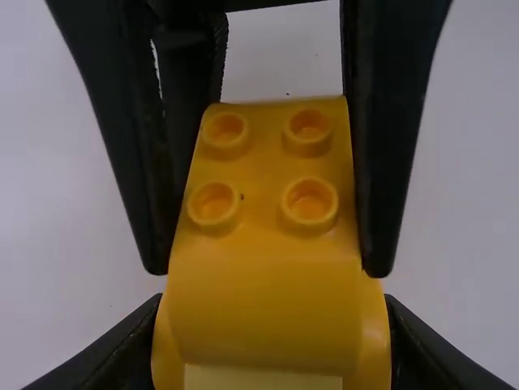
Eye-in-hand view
1. depth of the yellow block located at (269, 290)
Use inches. A rough figure will do.
Roughly 2 inches.
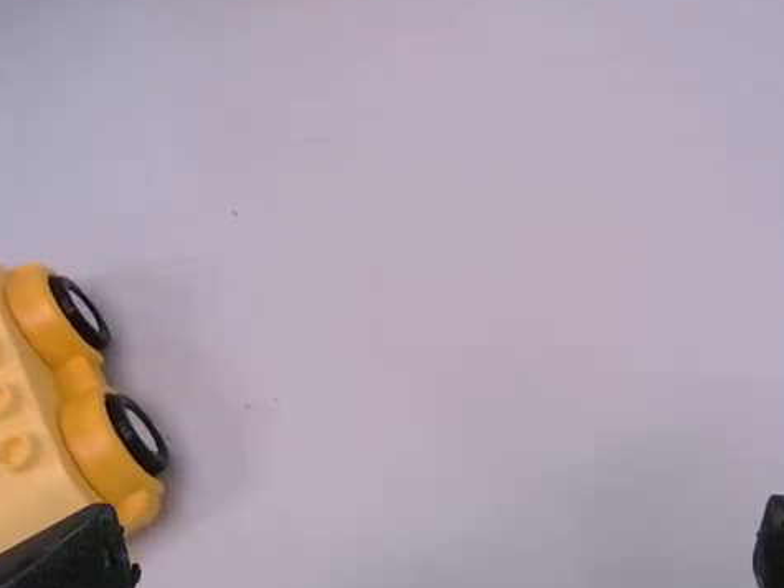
2. depth of the studded yellow block located at (0, 374)
Use inches. A rough figure will do.
Roughly 7 inches.
